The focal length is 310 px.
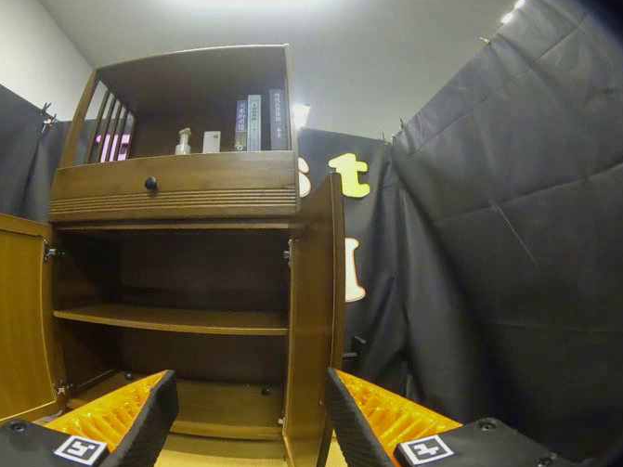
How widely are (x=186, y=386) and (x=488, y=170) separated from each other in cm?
118.5

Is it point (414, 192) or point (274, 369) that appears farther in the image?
point (414, 192)

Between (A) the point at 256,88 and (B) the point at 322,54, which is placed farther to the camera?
(B) the point at 322,54

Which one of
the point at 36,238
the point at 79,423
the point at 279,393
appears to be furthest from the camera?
the point at 279,393

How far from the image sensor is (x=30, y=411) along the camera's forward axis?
270mm

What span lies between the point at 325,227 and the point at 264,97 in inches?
26.20

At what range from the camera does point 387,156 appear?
1.577 metres

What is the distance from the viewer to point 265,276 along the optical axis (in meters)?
0.830

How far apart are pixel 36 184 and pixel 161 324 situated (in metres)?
1.065

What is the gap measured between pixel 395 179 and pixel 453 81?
64.5cm

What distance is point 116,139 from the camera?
794mm

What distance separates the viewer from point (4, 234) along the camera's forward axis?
312 mm

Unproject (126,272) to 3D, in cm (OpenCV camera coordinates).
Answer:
(-54.1, 12.8, 75.7)

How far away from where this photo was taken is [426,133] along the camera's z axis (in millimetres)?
1234

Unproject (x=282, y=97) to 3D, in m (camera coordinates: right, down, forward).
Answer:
(-0.064, -0.441, 0.773)

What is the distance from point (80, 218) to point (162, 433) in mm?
549

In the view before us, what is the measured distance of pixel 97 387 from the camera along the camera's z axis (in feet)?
1.688

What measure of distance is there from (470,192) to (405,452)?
40.62 inches

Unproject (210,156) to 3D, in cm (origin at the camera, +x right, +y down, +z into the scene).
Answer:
(-19.2, -17.4, 54.6)

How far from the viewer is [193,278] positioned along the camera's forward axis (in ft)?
2.610

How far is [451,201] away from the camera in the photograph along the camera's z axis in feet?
3.330

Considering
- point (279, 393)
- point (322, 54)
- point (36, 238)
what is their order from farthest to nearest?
point (322, 54) → point (279, 393) → point (36, 238)

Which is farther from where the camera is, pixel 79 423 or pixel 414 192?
pixel 414 192
